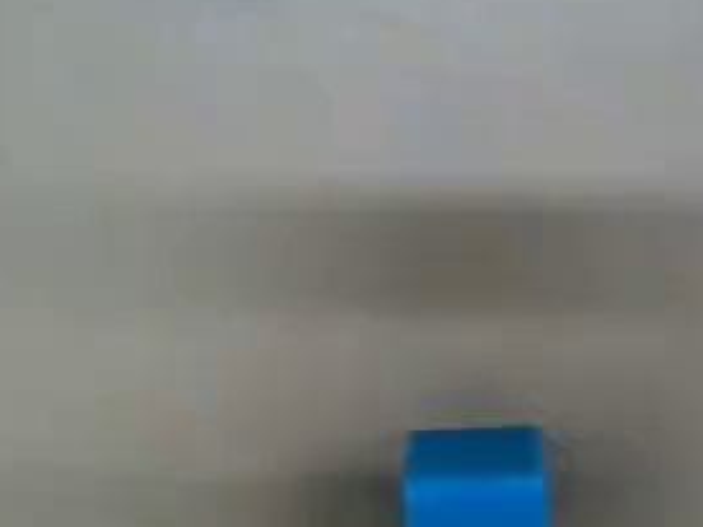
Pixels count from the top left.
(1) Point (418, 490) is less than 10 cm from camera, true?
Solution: No.
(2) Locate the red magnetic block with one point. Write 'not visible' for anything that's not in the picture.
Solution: not visible
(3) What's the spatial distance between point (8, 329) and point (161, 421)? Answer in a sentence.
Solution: The distance of point (8, 329) from point (161, 421) is about 4.8 cm.
